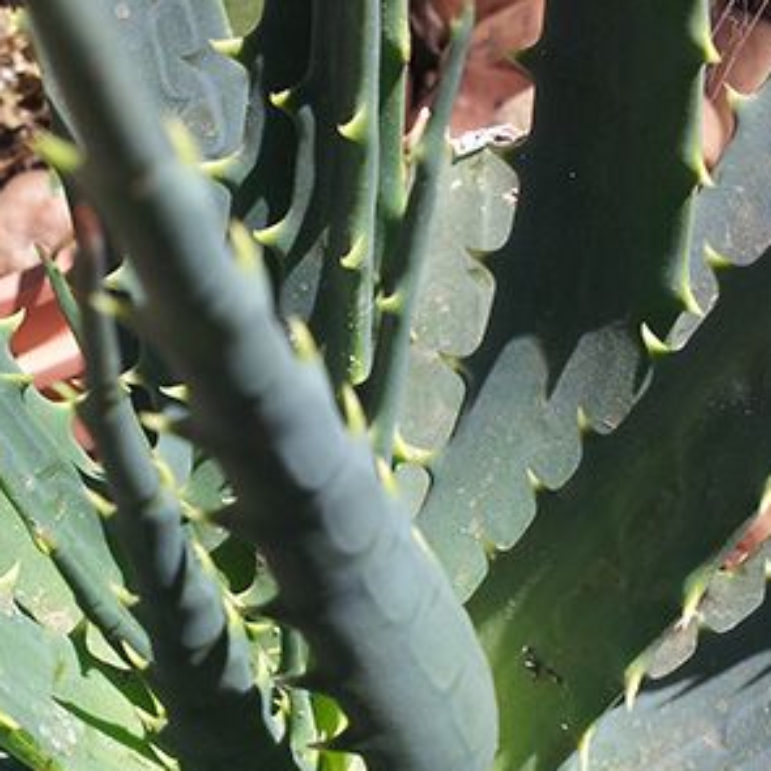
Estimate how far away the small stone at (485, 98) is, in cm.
56.2
